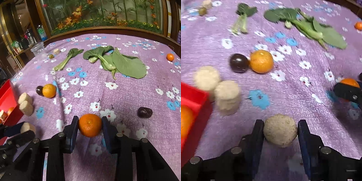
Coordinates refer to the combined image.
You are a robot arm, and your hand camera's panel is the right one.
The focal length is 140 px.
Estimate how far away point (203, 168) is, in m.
0.064
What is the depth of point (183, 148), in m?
0.086
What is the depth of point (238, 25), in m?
0.254
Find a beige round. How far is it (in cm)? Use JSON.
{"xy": [280, 134], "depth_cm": 11.3}
